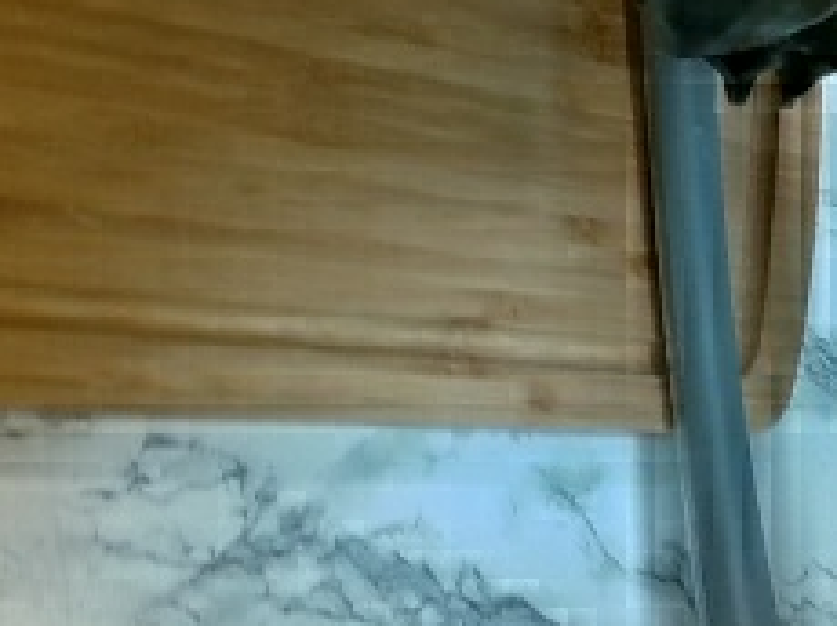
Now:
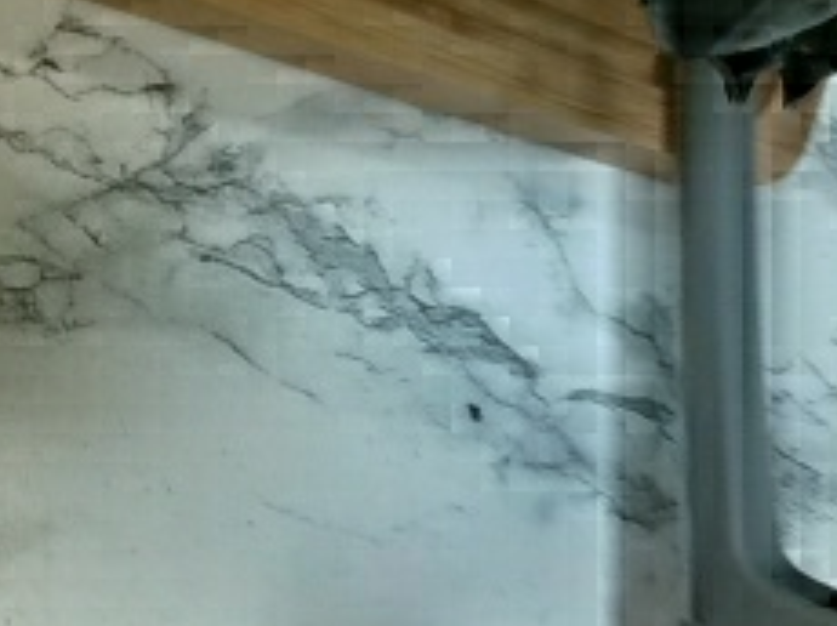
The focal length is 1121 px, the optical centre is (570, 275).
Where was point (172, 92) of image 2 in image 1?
[244, 475]
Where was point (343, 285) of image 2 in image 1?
[404, 603]
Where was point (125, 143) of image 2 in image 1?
[211, 529]
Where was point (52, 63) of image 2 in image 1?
[144, 478]
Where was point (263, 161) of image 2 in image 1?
[325, 512]
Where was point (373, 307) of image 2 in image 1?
[431, 616]
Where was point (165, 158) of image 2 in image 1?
[245, 532]
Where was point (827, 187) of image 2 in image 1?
[820, 402]
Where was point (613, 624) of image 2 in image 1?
out of view
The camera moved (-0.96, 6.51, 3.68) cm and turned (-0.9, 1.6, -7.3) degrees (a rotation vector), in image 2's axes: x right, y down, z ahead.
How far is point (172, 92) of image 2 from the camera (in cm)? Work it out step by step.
Same point in image 1: (244, 475)
Lens distortion: small
With the camera's turn undone = (244, 475) rotated by (0.9, -1.6, 7.3) degrees = (189, 413)
Disparity in y = 413 − 92 = 321 px
Pixels from centre = 413 − 275 = 138 px
Depth = (focal length × move down − pixels from centre × move ahead) ÷ disparity = (1121 × 6.51 − 138 × 3.68) ÷ 321 = (7297.71 − 507.84) ÷ 321 = 6789.87 ÷ 321 = 21.2 cm
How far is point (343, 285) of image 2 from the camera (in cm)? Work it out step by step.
Same point in image 1: (404, 603)
Lens distortion: small
With the camera's turn undone = (404, 603) rotated by (0.9, -1.6, 7.3) degrees = (333, 560)
Disparity in y = 560 − 285 = 275 px
Pixels from centre = 560 − 275 = 285 px
Depth = (focal length × move down − pixels from centre × move ahead) ÷ disparity = (1121 × 6.51 − 285 × 3.68) ÷ 275 = (7297.71 − 1048.8) ÷ 275 = 6248.91 ÷ 275 = 22.7 cm
